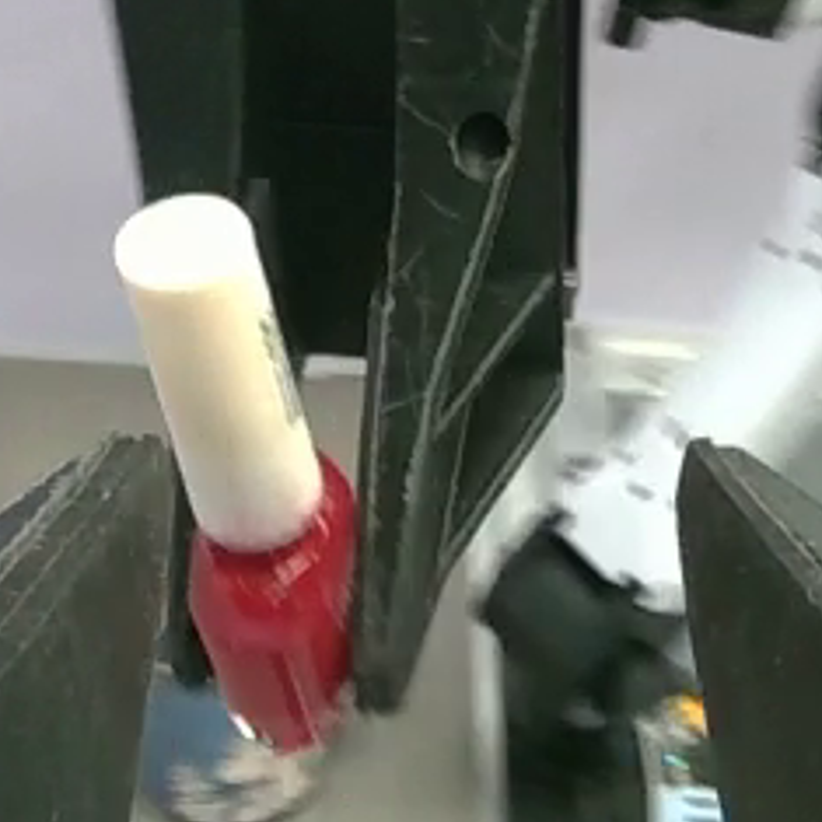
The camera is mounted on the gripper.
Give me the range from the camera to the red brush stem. About 17.7 cm.
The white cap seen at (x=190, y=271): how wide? About 1.5 cm.
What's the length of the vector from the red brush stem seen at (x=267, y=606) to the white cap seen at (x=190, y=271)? About 5.2 cm.
